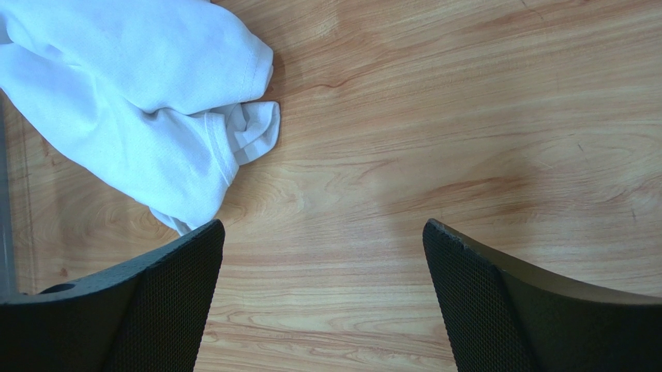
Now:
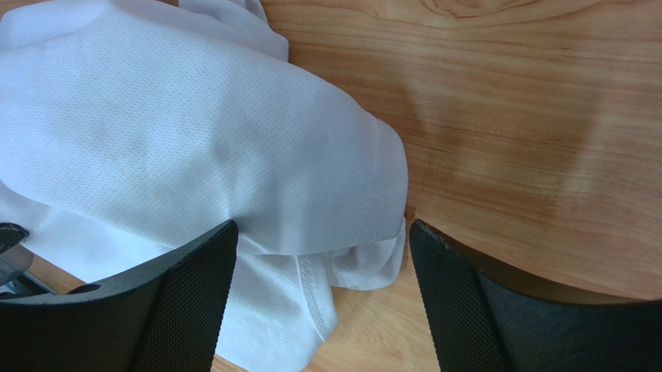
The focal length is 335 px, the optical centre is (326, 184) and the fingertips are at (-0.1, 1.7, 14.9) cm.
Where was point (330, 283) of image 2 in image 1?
[227, 133]
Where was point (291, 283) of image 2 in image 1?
[200, 128]
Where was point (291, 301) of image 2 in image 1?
[201, 146]
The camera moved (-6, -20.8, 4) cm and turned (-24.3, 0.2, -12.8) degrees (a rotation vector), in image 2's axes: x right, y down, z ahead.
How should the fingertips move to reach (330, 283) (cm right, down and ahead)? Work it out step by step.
Match in image 1: (227, 133)
Lens distortion: small
Corrected for the turn = (227, 133) rotated by (24.3, -0.2, 12.8) degrees = (241, -59)
Parallax in y = -59 − 283 = -342 px
Pixels from centre = -59 − 184 = -243 px
Depth = (focal length × move down − pixels from centre × move ahead) / parallax = (335 × (-20.8) − (-243) × 4) / (-342) = (-6968 − (-972)) / (-342) = -5996 / (-342) = 17.5 cm
Right of the camera = (x − centre x) × depth / focal length = (330 − 326) × 17.5 / 335 = 0.2 cm
Down from the camera = (y − centre y) × depth / focal length = (283 − 184) × 17.5 / 335 = 5.2 cm
From the fingertips = (right, down, depth) − fingertips = (0.2, 5.2, 17.5) − (-0.1, 1.7, 14.9) = (0.3, 3.5, 2.6) cm
Between the fingers? no
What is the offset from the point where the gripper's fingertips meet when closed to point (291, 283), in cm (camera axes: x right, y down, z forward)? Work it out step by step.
Match in image 1: (200, 128)
Lens distortion: small
Corrected for the turn = (200, 128) rotated by (24.3, -0.2, 12.8) degrees = (209, -75)
Parallax in y = -75 − 283 = -358 px
Pixels from centre = -75 − 184 = -259 px
Depth = (focal length × move down − pixels from centre × move ahead) / parallax = (335 × (-20.8) − (-259) × 4) / (-358) = (-6968 − (-1036)) / (-358) = -5932 / (-358) = 16.6 cm
Right of the camera = (x − centre x) × depth / focal length = (291 − 326) × 16.6 / 335 = -1.7 cm
Down from the camera = (y − centre y) × depth / focal length = (283 − 184) × 16.6 / 335 = 4.9 cm
From the fingertips = (right, down, depth) − fingertips = (-1.7, 4.9, 16.6) − (-0.1, 1.7, 14.9) = (-1.6, 3.2, 1.7) cm
Between the fingers? no
